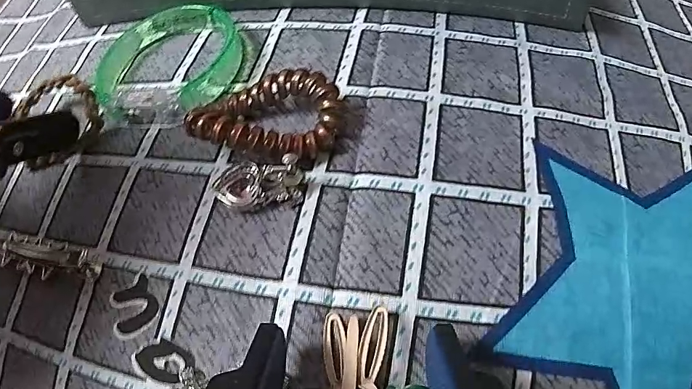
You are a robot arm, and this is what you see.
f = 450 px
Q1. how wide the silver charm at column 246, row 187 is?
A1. ~0.7 inches

